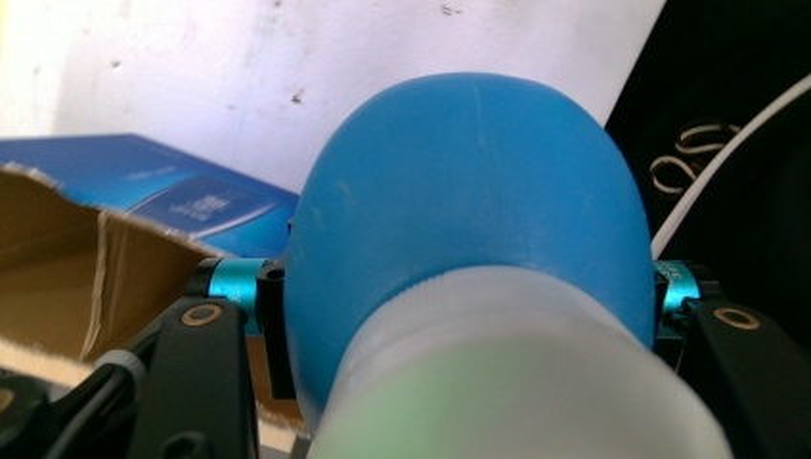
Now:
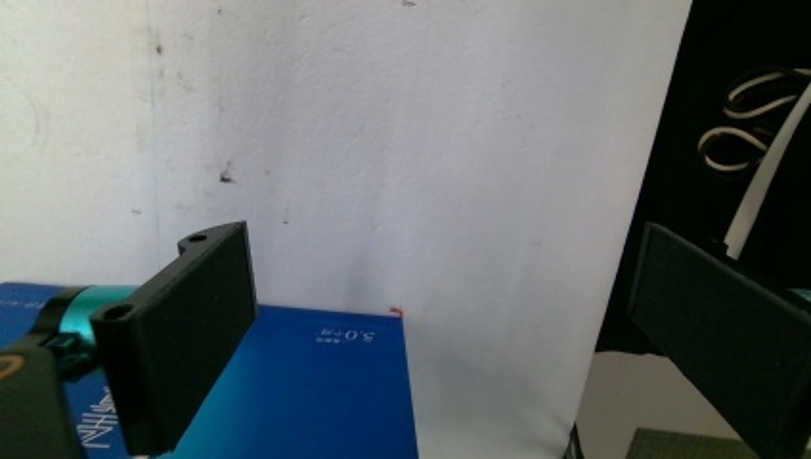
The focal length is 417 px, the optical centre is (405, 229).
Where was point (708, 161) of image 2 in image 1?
[655, 181]
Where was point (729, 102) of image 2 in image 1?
[680, 140]
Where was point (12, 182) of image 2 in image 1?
[158, 68]
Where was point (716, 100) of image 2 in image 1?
[672, 135]
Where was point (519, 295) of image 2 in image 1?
hidden
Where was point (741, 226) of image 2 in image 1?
[663, 237]
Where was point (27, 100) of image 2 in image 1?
[184, 17]
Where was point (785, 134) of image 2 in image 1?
[708, 173]
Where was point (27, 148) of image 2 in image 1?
[175, 48]
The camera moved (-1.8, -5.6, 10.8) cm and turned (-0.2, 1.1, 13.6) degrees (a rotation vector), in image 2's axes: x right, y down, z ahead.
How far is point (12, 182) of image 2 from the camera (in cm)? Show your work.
In image 1: (158, 68)
Lens distortion: small
Corrected for the turn = (158, 68) rotated by (0.2, -1.1, -13.6) degrees = (115, 129)
Parallax in x = 115 − 12 = 103 px
Pixels from centre = 115 − 405 = -290 px
Depth = (focal length × move right − pixels from centre × move ahead) ÷ parallax = (417 × (-1.8) − (-290) × 10.8) ÷ 103 = (-750.6 − (-3132)) ÷ 103 = 2381.4 ÷ 103 = 23.1 cm
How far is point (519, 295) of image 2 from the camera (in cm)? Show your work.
In image 1: hidden, so can't triangulate
Estimated depth ≈ 27.9 cm
